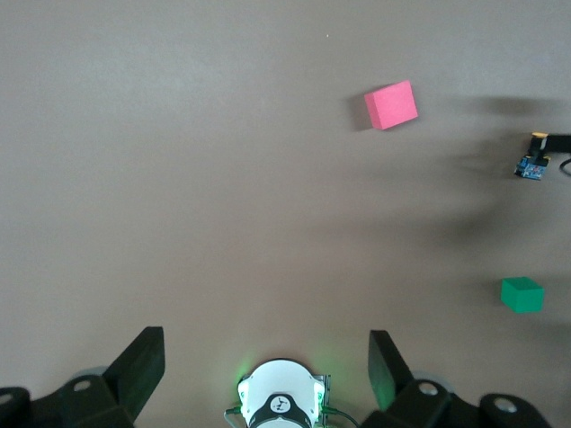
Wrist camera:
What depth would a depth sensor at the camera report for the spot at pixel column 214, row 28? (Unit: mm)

568 millimeters.

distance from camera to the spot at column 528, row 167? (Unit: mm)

603 millimeters.

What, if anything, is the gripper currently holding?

The gripper does not appear to be holding anything.

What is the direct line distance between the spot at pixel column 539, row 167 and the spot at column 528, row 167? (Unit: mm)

18 millimeters.

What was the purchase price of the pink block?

The price of the pink block cannot be determined from the photo.

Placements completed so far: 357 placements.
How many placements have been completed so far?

A total of 357 placements have been completed so far.

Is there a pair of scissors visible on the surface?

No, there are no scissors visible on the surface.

